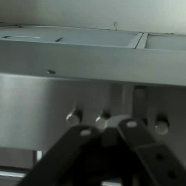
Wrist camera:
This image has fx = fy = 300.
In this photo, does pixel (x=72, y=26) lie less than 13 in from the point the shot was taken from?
No.
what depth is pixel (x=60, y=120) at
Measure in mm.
189 mm.
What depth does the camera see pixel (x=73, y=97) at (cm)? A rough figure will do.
18 cm.
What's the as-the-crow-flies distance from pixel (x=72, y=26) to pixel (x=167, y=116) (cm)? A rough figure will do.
52 cm.
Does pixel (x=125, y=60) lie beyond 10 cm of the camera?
Yes.
